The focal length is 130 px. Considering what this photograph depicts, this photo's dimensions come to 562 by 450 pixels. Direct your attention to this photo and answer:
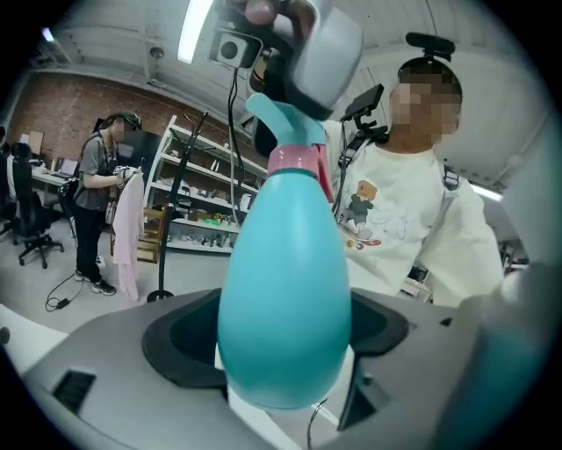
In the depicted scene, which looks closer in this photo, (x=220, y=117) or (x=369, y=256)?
(x=369, y=256)

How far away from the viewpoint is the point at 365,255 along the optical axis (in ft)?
0.714

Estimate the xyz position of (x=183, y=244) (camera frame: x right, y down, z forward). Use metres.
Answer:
(-1.773, 0.350, 2.095)

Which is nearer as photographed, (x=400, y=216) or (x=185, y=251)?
(x=400, y=216)

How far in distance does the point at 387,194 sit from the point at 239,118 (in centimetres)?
330.3

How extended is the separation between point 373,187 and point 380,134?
14.5 cm

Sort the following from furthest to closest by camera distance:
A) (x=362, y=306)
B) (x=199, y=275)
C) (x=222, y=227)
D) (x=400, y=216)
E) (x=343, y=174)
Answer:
(x=222, y=227)
(x=199, y=275)
(x=343, y=174)
(x=400, y=216)
(x=362, y=306)

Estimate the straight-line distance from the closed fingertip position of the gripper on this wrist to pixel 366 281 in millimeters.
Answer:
187

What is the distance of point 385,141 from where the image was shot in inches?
9.39

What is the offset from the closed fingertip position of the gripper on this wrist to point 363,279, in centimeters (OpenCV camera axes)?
(14.5, 4.7, 10.2)

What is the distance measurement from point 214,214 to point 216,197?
451 millimetres

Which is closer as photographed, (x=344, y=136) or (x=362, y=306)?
(x=362, y=306)

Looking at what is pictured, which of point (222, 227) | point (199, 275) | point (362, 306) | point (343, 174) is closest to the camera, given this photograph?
point (362, 306)

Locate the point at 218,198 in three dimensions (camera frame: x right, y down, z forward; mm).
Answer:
(-1187, -527, 2376)

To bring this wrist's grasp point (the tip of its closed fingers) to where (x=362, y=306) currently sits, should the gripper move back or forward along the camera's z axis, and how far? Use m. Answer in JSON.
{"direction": "back", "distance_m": 0.046}

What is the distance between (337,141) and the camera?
11.91 inches

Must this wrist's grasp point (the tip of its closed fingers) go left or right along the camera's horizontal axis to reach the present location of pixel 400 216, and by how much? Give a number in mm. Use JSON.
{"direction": "right", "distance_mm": 219}

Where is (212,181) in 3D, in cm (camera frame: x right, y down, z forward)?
(-130.0, -85.6, 233.5)

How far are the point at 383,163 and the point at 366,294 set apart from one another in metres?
0.303

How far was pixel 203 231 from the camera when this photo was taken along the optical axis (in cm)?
253.3

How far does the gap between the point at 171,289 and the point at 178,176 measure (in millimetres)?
1397

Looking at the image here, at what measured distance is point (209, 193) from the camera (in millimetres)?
2288

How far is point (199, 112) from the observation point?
1862 millimetres

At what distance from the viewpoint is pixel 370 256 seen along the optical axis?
0.698ft

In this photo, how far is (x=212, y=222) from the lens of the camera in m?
2.448

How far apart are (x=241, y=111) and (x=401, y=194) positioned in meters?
3.245

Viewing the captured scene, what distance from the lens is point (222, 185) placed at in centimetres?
247.5
